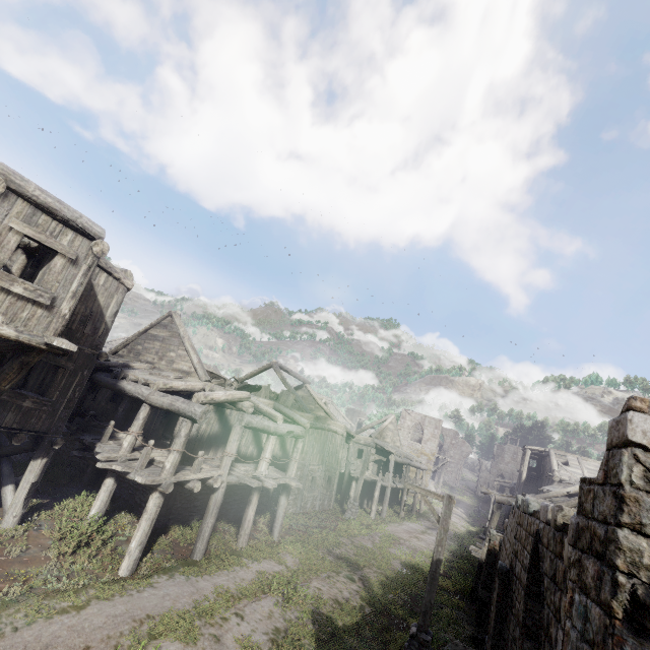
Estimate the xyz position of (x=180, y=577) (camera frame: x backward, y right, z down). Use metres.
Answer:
(-9.52, -4.24, 7.40)

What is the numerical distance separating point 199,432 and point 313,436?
30.5 ft

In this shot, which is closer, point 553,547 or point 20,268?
point 553,547

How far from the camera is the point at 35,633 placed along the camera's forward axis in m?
6.42

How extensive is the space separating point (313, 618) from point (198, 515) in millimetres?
6392

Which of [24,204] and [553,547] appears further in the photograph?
[24,204]

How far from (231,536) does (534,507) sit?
36.9ft

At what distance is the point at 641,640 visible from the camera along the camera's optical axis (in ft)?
8.63

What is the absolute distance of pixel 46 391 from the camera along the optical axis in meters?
9.81

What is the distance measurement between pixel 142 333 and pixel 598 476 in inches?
767

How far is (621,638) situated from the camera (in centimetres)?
268

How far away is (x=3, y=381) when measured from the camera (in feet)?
25.6

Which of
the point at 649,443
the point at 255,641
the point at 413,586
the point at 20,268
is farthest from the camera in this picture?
the point at 413,586

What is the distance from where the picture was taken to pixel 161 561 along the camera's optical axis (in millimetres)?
10148

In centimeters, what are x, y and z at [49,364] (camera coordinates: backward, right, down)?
(-1154, -979, 139)

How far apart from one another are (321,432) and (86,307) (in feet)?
52.9

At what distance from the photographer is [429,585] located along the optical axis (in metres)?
9.20

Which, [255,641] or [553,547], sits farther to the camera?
[255,641]

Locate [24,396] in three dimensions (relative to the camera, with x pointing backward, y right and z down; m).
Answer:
(-9.28, -8.57, 2.04)

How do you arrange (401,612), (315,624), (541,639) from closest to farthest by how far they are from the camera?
(541,639) → (315,624) → (401,612)

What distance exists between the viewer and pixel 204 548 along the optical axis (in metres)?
11.1

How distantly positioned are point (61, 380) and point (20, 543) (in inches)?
178

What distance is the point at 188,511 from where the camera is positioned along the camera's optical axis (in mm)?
13211
